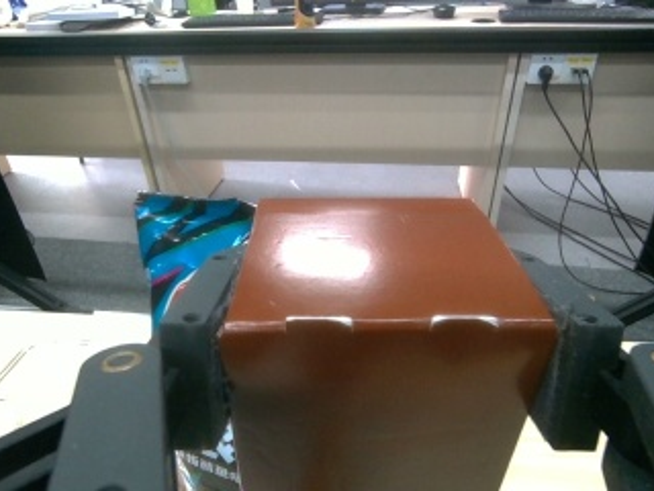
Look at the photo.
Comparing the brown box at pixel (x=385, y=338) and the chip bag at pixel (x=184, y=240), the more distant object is the chip bag.
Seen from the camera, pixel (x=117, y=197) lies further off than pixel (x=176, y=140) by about 0.51 metres.
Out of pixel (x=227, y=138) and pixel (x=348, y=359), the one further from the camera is pixel (x=227, y=138).
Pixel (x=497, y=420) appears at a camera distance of 0.08 metres.
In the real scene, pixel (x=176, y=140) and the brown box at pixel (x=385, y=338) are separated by 1.55 metres, point to point.
